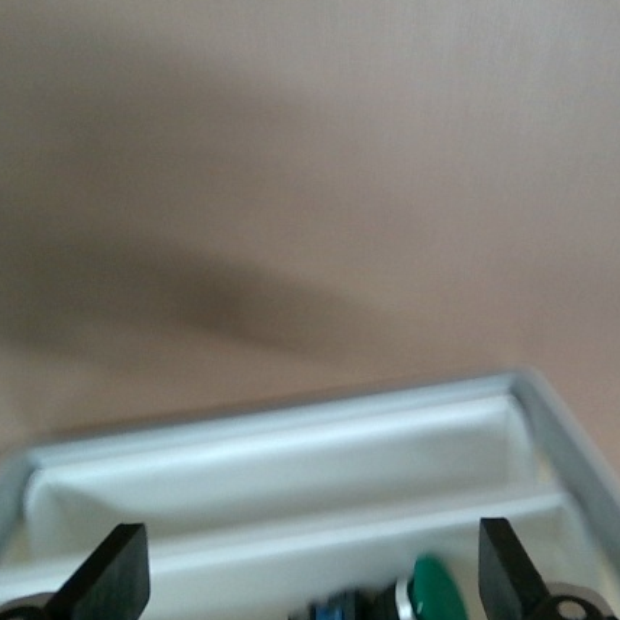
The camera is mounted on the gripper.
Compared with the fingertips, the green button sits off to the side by 5 cm to the right.
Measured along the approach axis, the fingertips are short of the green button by 6 cm.
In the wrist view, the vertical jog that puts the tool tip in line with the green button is 6 cm down.
